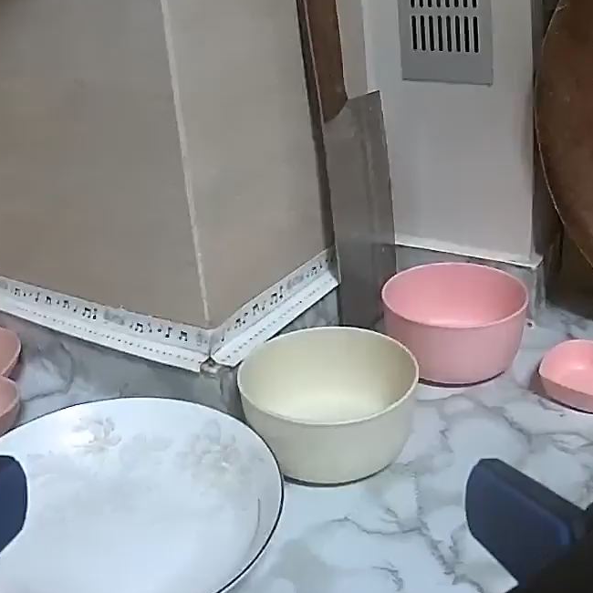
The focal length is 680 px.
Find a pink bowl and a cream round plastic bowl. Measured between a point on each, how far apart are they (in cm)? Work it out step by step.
Pink bowl: pixel (453, 327), depth ≈ 44.6 cm
Cream round plastic bowl: pixel (332, 393), depth ≈ 46.3 cm
Gap across the image ≈ 9.3 cm
Depth gap = 46.3 − 44.6 = 1.7 cm
Distance = √(gap across the image² + depth gap²) = √(9.3² + 1.7²) = 9.5 cm
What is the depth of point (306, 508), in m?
0.382
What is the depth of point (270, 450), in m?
0.381
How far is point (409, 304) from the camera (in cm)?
52.7
